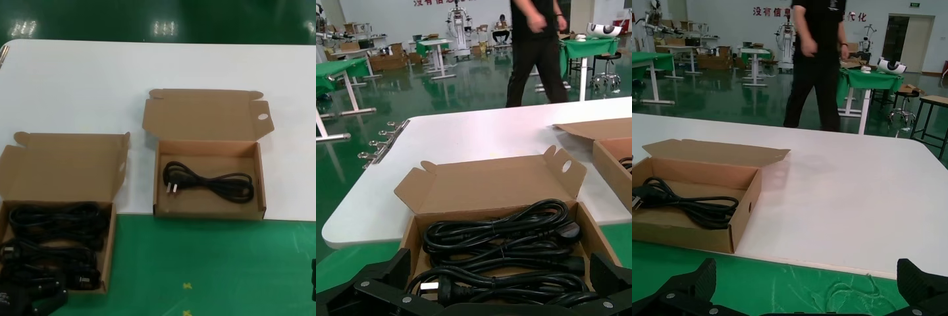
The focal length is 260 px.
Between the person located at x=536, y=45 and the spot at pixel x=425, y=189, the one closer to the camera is the spot at pixel x=425, y=189.
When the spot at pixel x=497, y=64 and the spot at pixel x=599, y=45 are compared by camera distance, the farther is the spot at pixel x=497, y=64.
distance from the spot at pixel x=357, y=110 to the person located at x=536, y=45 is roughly 2.81m
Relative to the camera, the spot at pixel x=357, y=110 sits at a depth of 3.74m.
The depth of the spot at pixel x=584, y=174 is 0.38m.
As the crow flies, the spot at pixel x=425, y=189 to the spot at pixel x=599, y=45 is 2.83m.
